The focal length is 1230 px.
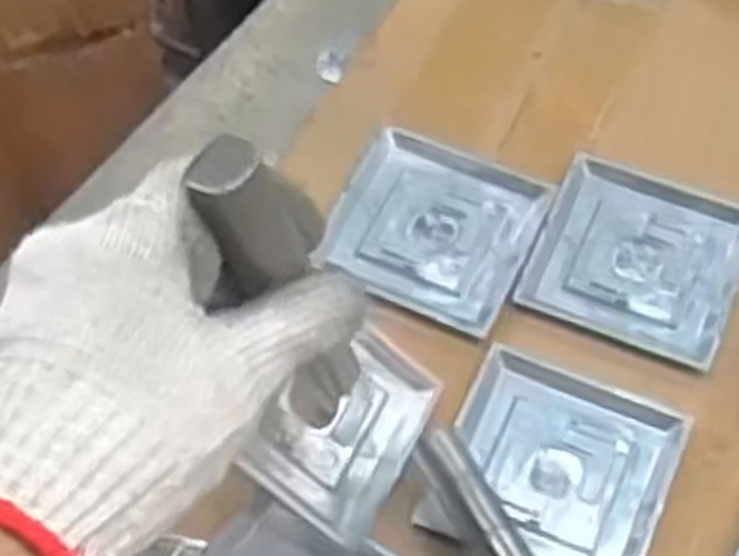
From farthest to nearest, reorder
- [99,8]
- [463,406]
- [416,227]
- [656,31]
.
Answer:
[99,8] → [656,31] → [416,227] → [463,406]

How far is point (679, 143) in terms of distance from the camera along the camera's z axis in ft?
1.940

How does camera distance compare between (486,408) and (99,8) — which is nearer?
(486,408)

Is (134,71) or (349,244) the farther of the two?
(134,71)

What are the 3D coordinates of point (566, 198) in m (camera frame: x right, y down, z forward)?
(0.091, -0.037, 0.571)

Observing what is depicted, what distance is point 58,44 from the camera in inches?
29.63

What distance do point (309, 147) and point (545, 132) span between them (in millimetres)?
114

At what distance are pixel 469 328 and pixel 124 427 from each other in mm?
222

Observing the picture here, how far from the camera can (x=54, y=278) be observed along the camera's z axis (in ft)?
1.170

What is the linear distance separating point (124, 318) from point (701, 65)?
1.233 ft

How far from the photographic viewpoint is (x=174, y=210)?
0.374 meters

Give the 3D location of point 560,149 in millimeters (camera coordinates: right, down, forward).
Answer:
(92, -62, 590)

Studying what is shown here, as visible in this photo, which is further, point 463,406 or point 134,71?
point 134,71

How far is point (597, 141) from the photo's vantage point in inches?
23.32

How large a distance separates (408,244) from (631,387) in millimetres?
119

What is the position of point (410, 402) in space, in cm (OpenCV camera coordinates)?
(1.7, 5.2, 50.8)

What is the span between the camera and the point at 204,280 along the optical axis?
15.06 inches

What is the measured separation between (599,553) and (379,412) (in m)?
0.104

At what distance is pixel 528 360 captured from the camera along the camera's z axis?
525mm

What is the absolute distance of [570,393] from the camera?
1.696 feet

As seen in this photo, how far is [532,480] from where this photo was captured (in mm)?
496

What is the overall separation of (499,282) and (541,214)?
0.043 meters

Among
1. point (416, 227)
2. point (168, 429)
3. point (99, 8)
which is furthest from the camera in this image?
point (99, 8)
